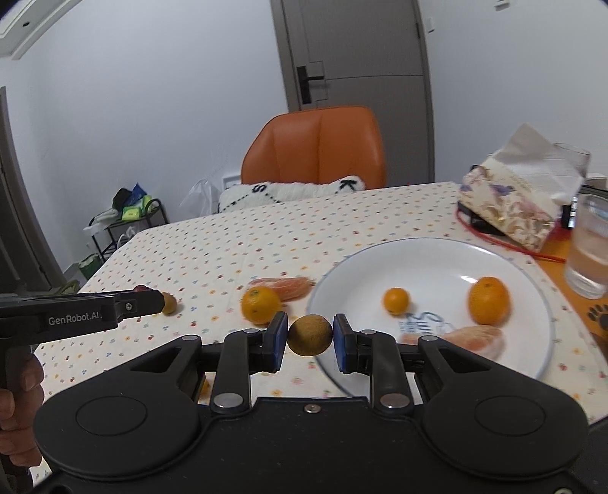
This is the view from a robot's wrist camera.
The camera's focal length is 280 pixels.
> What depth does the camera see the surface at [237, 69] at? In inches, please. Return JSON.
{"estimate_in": 55.2}
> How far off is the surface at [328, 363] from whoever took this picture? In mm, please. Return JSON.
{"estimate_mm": 184}
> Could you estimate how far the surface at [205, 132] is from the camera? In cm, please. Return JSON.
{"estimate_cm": 159.5}
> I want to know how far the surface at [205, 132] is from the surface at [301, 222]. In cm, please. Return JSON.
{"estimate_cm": 148.2}
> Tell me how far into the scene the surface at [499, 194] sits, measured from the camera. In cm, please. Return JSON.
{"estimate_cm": 30.2}
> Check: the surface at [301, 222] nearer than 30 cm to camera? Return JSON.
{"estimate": false}
